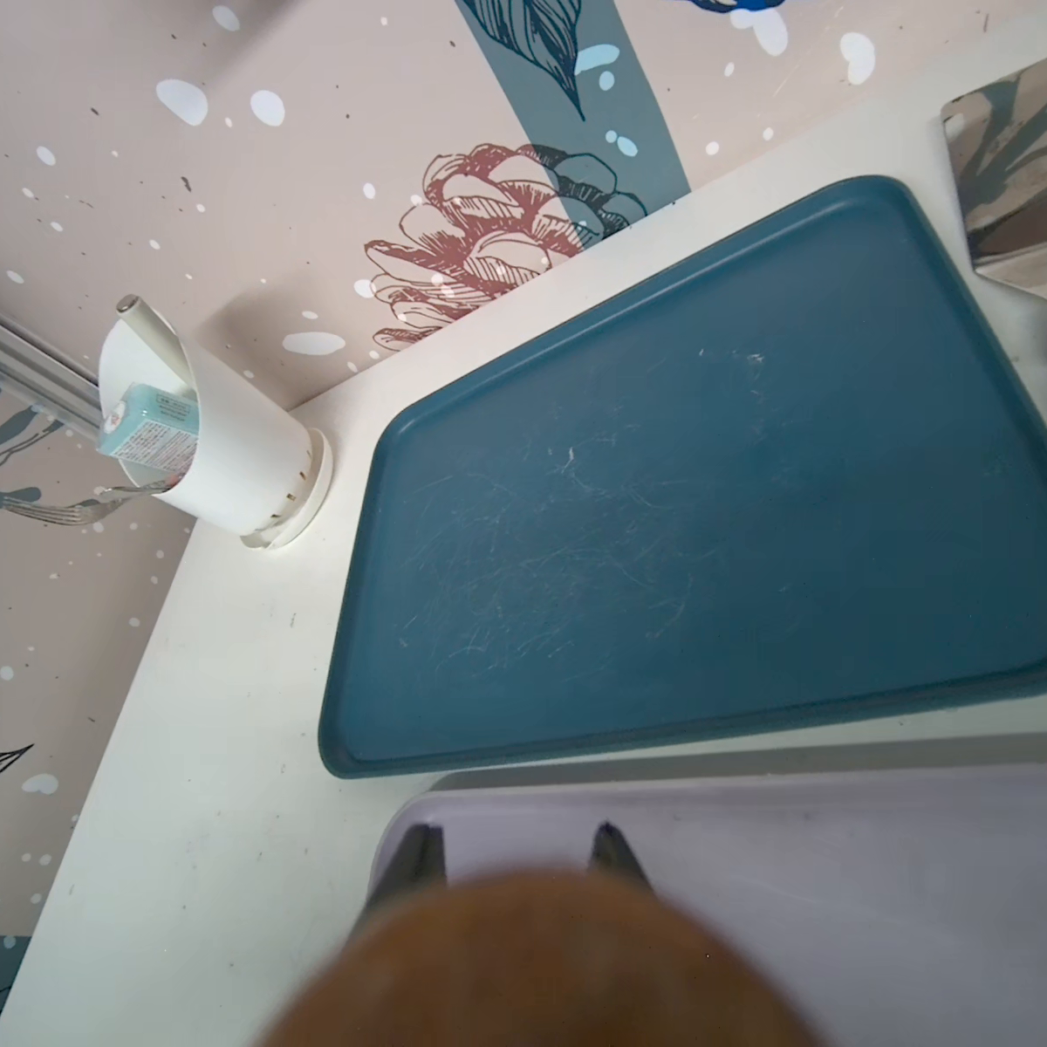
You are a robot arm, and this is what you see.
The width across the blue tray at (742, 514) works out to 0.384m.
